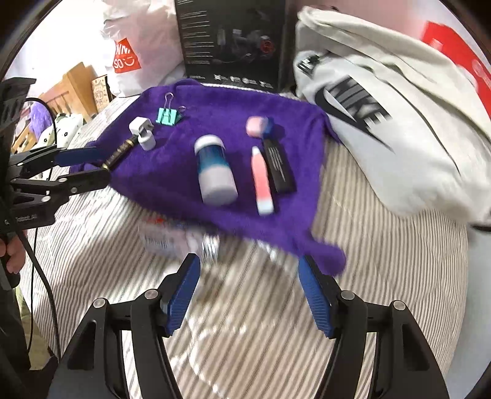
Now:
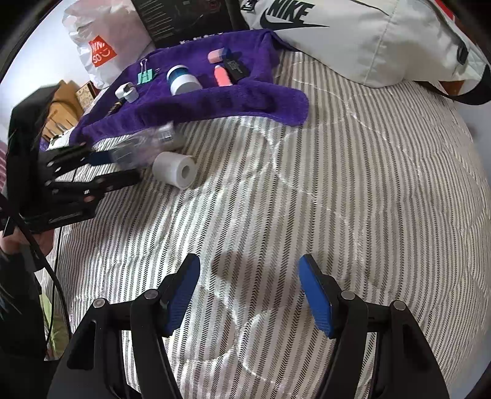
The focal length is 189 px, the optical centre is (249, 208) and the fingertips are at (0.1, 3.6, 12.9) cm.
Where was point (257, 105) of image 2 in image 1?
[296, 254]
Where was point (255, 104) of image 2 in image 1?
[295, 253]
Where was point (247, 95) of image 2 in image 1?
[291, 246]
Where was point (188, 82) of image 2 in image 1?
[222, 186]
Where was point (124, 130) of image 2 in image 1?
[134, 197]
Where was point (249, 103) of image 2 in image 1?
[288, 250]
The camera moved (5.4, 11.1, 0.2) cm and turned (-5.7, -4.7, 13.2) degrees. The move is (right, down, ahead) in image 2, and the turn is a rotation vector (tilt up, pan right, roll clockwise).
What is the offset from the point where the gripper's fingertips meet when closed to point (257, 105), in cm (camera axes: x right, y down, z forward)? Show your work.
Match in image 1: (296, 254)
Lens distortion: too large to triangulate
Depth by eye ≈ 15.9 cm
Right of the camera ≈ 0.7 cm
Down from the camera ≈ -9.7 cm
Offset = (right, down, depth) - fingertips = (0.7, -9.7, 15.9) - (0.1, 3.6, 12.9) = (0.6, -13.3, 3.0) cm
Would the fingertips close on that exact spot? no
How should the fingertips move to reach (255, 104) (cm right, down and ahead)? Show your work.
Match in image 1: (295, 253)
Lens distortion: too large to triangulate
Depth by eye ≈ 15.8 cm
Right of the camera ≈ 0.5 cm
Down from the camera ≈ -9.8 cm
Offset = (right, down, depth) - fingertips = (0.5, -9.8, 15.8) - (0.1, 3.6, 12.9) = (0.4, -13.4, 2.9) cm
Would the fingertips close on that exact spot? no
